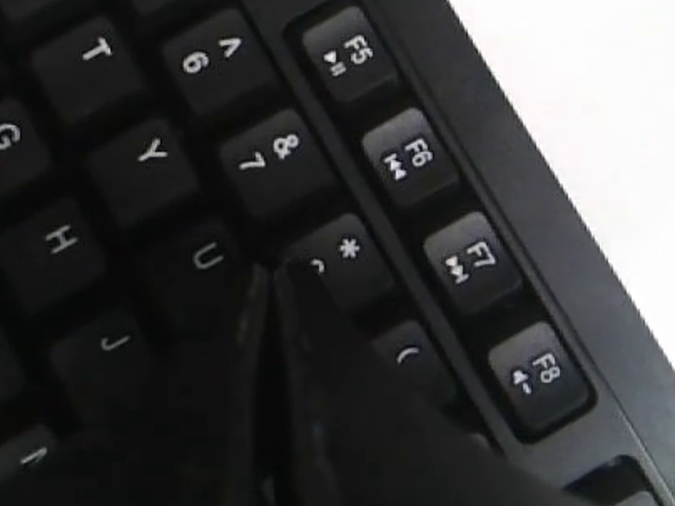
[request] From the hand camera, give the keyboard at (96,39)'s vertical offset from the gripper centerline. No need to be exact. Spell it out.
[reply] up four centimetres
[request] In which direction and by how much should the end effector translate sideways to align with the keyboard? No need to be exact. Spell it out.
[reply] left three centimetres
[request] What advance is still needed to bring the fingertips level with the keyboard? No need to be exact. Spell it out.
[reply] three centimetres
